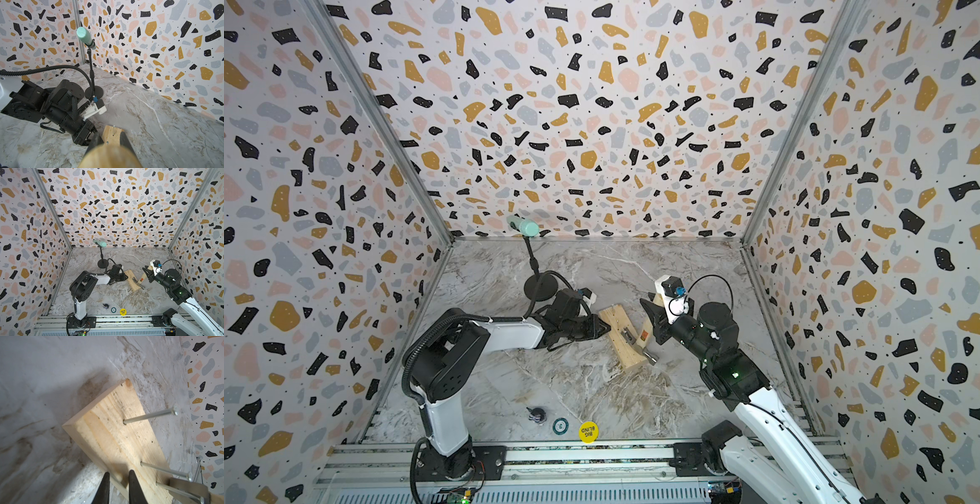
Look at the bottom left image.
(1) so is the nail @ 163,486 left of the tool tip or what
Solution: nope
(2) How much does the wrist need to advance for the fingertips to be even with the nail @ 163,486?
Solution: About 1.9cm, forward only.
